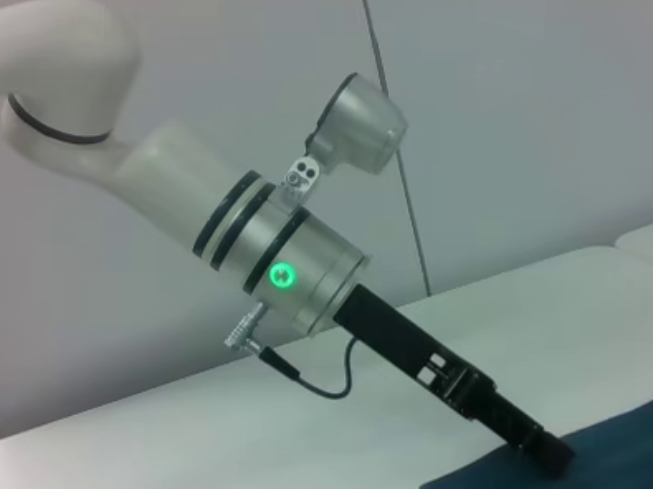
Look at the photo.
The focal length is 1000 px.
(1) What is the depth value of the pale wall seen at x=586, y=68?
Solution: I'd say 92.5 cm.
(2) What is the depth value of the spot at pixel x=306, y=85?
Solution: I'd say 86.8 cm.
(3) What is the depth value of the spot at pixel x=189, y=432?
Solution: I'd say 76.3 cm.
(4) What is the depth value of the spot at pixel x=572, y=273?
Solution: I'd say 88.3 cm.
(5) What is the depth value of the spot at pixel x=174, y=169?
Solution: I'd say 54.3 cm.
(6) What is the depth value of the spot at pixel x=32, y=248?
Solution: I'd say 85.0 cm.
